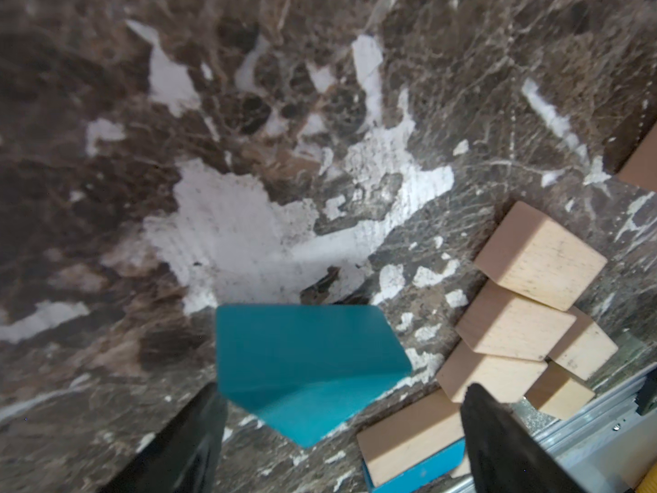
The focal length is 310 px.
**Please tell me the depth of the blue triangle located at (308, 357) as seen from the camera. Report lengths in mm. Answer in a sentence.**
Along the camera's viewing axis, the blue triangle located at (308, 357) is 86 mm out.

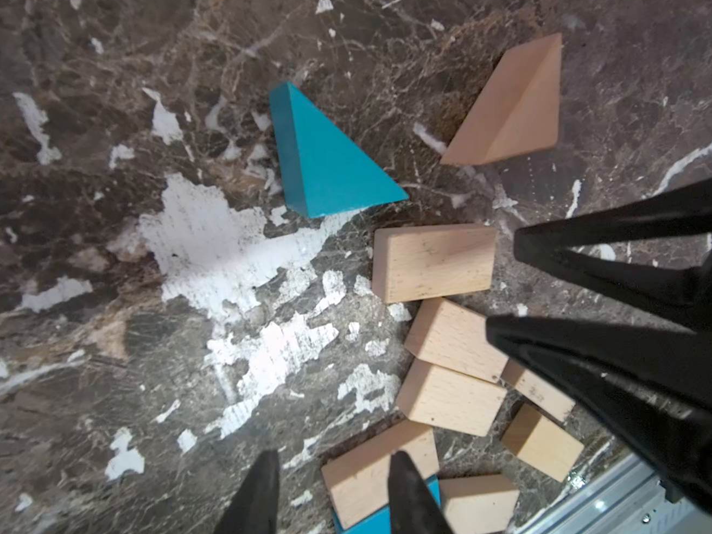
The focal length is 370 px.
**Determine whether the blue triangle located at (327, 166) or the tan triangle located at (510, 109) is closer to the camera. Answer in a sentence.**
Comparing the blue triangle located at (327, 166) and the tan triangle located at (510, 109), the smaller distance from the camera belongs to the blue triangle.

